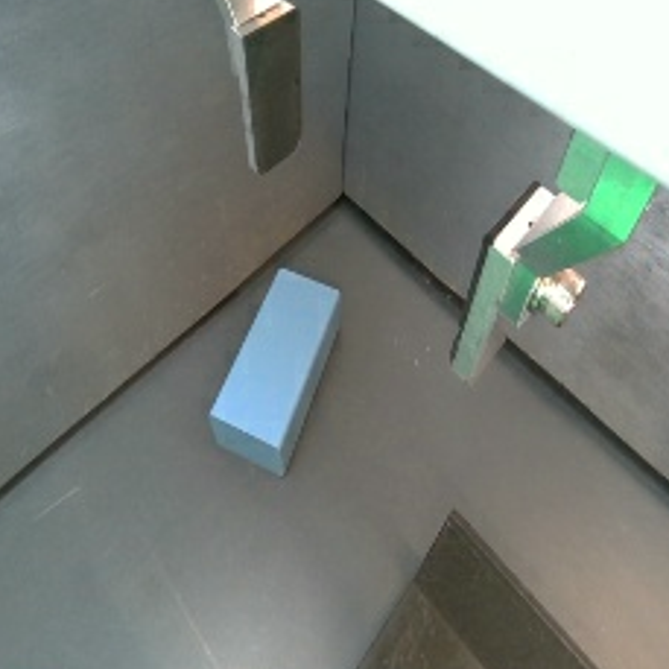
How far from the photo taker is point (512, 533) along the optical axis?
0.28m

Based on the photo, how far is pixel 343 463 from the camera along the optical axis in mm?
301

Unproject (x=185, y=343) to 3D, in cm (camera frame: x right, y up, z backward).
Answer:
(-11.2, -0.5, -34.3)

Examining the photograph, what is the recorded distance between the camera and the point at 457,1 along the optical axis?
0.239 feet

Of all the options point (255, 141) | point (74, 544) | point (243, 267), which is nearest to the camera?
point (255, 141)

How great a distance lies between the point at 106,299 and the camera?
1.015 ft

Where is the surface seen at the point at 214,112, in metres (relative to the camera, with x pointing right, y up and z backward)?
(-0.090, 0.125, -0.341)

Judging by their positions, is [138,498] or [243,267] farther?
[243,267]

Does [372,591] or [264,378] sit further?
[264,378]

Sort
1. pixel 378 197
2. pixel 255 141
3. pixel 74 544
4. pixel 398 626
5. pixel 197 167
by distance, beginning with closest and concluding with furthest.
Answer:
pixel 255 141, pixel 398 626, pixel 74 544, pixel 197 167, pixel 378 197

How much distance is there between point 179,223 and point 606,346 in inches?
11.92

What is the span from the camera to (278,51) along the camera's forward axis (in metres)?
0.15

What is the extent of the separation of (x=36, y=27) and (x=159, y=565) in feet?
0.86

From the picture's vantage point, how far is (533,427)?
31.3cm

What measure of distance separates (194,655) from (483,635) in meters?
0.16

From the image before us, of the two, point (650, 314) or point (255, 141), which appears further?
point (650, 314)

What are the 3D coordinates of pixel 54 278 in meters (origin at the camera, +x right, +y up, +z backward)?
(-0.182, 0.027, -0.293)

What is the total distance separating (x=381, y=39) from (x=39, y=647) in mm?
400

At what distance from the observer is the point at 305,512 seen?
0.938 ft

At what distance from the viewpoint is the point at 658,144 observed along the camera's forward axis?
0.200 feet

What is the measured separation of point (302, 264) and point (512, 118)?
0.592 feet

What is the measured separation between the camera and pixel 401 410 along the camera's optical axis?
0.32m

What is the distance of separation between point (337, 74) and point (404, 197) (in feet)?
0.34
